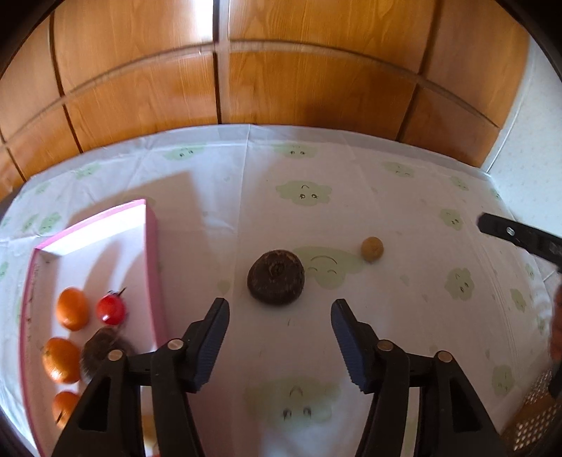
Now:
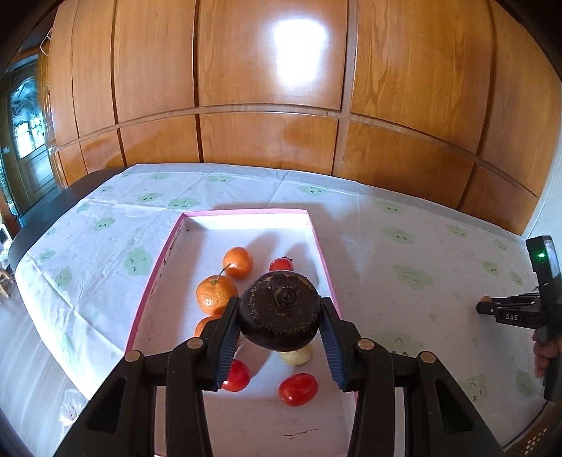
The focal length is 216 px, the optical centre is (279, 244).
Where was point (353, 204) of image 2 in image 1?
[237, 158]
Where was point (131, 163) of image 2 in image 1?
[28, 178]
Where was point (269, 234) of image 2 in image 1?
[113, 245]
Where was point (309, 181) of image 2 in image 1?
[182, 141]
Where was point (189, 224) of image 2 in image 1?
[45, 255]
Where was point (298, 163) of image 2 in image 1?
[175, 120]
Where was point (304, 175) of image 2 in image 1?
[179, 134]
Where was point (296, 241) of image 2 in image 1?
[140, 247]
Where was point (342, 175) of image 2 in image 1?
[233, 119]
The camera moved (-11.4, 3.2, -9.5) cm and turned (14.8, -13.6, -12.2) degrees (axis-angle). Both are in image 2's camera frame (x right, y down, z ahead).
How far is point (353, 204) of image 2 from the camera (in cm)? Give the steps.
Same point in image 1: (237, 158)
Lens distortion: too large to triangulate
Depth: about 39.2 cm
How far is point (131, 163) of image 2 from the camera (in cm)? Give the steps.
Same point in image 1: (28, 178)
Lens distortion: too large to triangulate
Depth: about 62.6 cm
